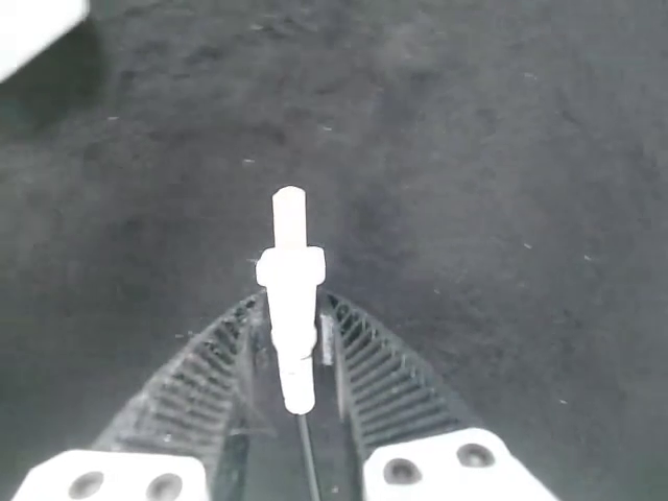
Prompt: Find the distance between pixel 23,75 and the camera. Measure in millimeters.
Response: 143

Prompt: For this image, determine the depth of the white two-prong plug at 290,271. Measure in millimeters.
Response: 117

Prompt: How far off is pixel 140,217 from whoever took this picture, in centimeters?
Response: 14.5

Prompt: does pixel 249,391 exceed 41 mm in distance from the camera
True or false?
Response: True.

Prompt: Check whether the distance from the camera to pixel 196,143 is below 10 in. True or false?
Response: True.

